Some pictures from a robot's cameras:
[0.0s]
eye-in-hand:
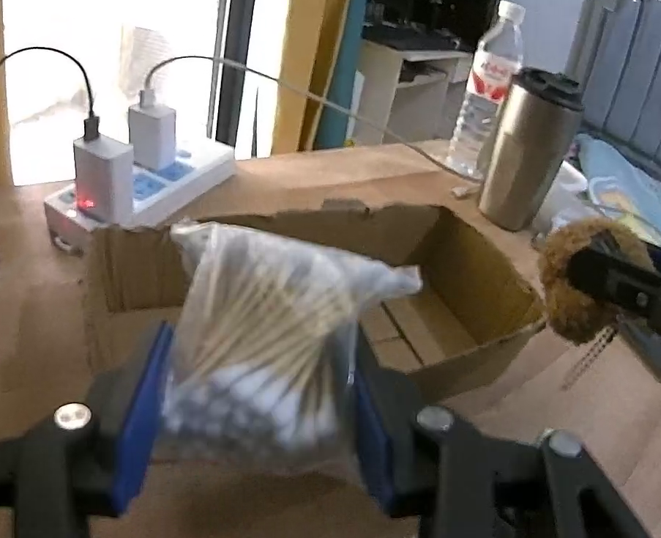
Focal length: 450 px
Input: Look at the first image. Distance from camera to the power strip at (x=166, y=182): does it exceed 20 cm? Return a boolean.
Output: true
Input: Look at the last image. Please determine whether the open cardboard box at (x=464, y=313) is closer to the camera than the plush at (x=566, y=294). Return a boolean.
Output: false
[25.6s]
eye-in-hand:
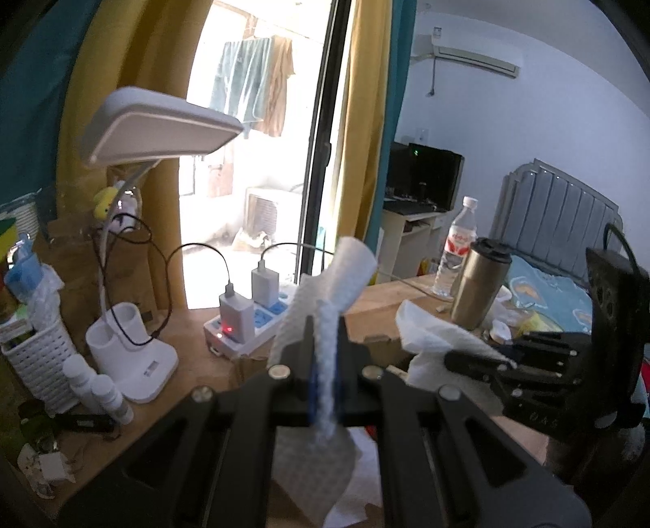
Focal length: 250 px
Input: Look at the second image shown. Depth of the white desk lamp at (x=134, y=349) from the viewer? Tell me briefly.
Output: Roughly 23.0 cm.
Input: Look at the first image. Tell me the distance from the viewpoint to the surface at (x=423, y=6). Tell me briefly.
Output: About 162.2 cm from the camera.
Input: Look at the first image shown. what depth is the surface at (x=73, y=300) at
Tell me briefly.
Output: Around 27.1 cm.
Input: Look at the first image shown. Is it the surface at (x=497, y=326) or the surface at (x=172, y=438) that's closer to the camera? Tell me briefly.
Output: The surface at (x=172, y=438), it seems.
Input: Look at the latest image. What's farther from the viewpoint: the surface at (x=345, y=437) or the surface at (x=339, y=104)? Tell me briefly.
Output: My answer is the surface at (x=339, y=104).
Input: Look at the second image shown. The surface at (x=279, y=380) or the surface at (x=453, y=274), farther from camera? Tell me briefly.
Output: I'd go with the surface at (x=453, y=274).
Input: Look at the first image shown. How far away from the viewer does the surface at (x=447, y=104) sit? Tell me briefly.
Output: Around 170.2 cm.
